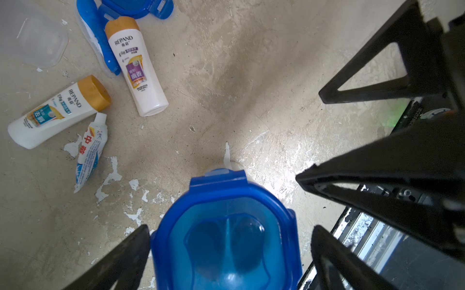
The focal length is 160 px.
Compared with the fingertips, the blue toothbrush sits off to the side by 0.180m left.
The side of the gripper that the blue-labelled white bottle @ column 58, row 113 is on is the left.
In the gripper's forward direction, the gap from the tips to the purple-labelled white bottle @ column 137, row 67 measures 0.162m.
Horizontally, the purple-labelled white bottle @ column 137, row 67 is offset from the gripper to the left.
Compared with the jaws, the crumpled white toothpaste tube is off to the left.
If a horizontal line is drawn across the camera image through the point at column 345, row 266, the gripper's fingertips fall above it.
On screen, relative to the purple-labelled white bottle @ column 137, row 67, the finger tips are lower.
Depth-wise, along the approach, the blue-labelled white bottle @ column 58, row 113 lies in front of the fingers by 0.138m.
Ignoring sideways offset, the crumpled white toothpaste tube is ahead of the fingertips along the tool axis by 0.130m.
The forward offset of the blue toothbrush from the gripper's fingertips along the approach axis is 0.192m.
